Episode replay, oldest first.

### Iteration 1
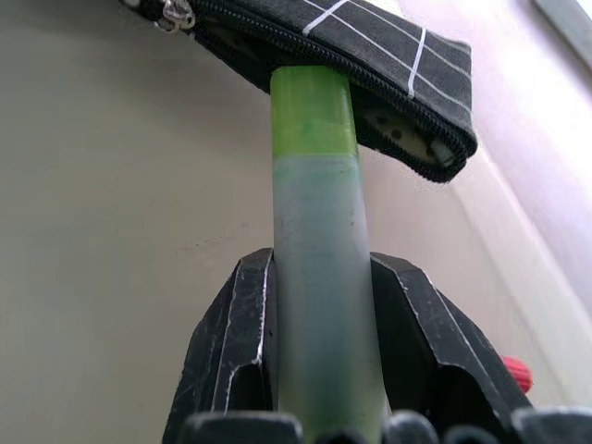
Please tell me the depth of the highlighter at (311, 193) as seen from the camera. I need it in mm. 89 mm
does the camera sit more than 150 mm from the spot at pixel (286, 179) no

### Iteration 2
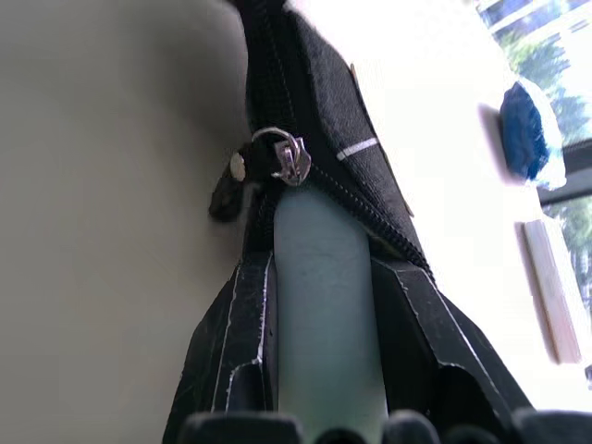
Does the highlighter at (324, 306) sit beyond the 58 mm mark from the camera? yes
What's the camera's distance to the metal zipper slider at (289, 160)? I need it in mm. 92 mm

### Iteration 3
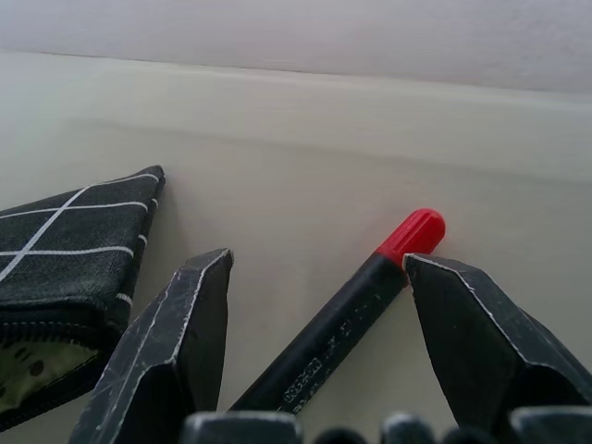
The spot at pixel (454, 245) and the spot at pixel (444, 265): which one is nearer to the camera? the spot at pixel (444, 265)
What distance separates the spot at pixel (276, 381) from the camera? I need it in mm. 118 mm

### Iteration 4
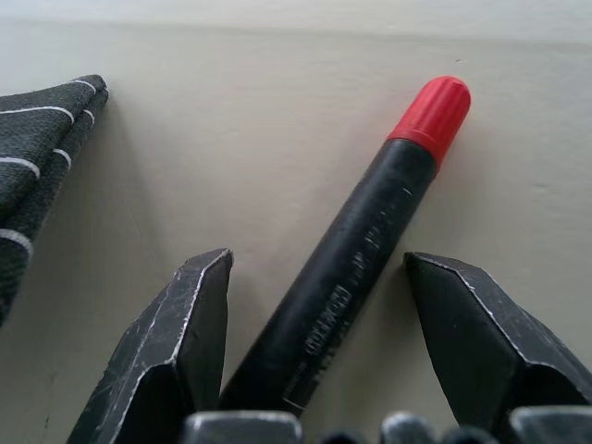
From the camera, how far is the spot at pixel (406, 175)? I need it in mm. 98 mm
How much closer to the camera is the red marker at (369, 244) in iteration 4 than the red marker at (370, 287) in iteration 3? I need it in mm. 35 mm
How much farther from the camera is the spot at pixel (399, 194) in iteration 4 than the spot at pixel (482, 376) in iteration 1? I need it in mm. 40 mm
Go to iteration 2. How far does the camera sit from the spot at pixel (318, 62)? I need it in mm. 103 mm
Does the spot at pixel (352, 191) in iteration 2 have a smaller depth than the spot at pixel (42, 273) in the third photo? yes
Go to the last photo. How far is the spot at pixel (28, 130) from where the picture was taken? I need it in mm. 101 mm
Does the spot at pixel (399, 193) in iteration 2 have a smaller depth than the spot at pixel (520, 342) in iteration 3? no
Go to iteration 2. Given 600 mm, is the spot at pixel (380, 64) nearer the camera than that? yes
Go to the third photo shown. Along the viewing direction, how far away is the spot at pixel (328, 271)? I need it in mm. 142 mm
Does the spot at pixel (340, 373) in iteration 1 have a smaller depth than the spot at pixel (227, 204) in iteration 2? yes
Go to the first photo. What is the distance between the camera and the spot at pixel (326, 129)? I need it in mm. 95 mm
